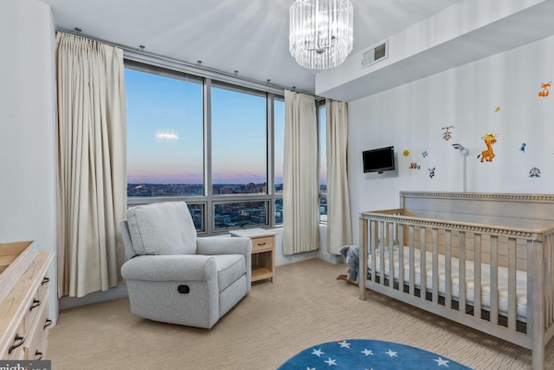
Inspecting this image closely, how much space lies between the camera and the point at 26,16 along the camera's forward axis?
2.22m

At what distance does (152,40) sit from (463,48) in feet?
9.00

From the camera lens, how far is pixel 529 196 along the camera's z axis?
2.24 m

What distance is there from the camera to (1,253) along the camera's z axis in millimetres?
1380

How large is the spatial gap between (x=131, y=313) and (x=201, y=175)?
1646mm

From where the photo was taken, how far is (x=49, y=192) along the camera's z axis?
2308 millimetres

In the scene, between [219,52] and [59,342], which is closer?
[59,342]

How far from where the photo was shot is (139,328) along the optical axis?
2.31 m

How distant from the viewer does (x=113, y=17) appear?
95.7 inches

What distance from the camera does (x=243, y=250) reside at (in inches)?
113

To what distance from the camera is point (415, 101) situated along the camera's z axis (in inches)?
125

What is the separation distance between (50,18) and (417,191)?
11.7ft

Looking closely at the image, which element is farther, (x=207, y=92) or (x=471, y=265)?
(x=207, y=92)

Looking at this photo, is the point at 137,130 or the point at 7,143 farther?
the point at 137,130

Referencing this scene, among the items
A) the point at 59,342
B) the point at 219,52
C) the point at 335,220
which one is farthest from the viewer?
the point at 335,220

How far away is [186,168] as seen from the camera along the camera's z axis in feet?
11.5

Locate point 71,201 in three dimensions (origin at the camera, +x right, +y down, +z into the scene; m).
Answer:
(-1.78, 0.14, 2.60)

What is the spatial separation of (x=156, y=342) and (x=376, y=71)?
3013mm

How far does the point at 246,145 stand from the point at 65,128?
1995mm

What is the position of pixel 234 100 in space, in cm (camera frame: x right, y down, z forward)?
(-56, -111, 389)

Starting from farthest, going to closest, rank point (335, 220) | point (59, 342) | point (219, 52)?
point (335, 220), point (219, 52), point (59, 342)

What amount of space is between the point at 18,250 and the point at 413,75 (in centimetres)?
338

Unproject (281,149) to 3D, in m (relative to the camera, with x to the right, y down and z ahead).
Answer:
(0.06, -0.51, 4.21)
